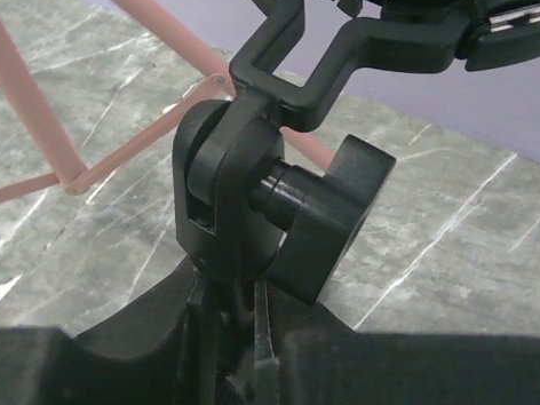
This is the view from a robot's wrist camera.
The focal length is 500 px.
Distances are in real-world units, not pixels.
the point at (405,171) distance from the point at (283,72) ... 148 millimetres
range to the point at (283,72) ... 453 millimetres
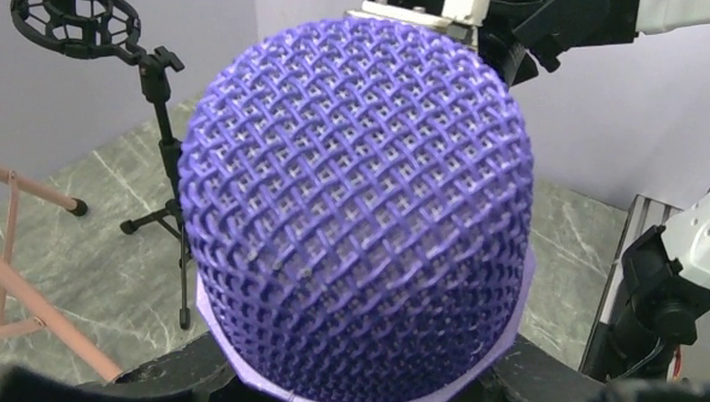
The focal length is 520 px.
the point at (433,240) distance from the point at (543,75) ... 745 millimetres
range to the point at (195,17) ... 855 millimetres
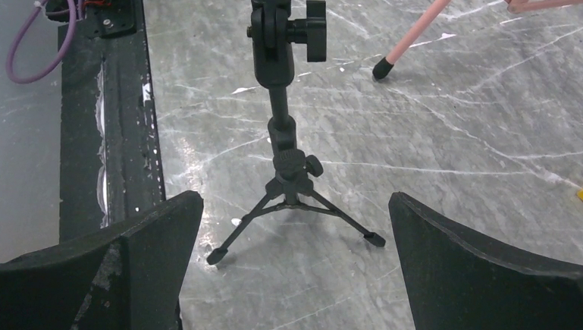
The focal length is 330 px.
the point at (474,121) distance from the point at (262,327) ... 340 millimetres
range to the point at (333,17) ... 487 millimetres
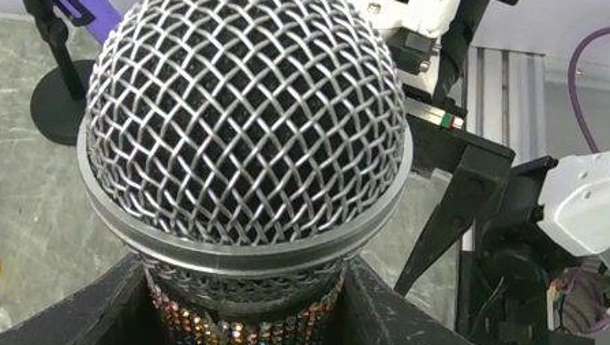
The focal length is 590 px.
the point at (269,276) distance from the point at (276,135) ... 21 millimetres
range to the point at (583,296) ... 575 millimetres
